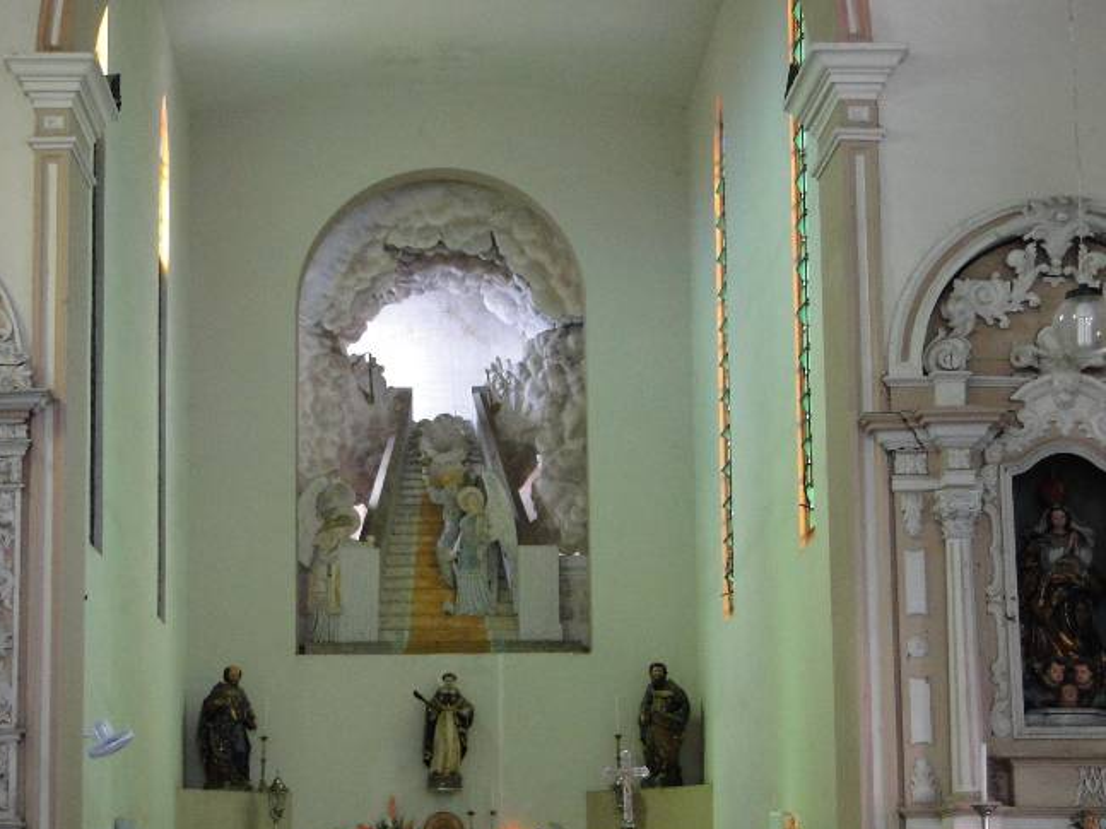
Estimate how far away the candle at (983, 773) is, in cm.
1258.6
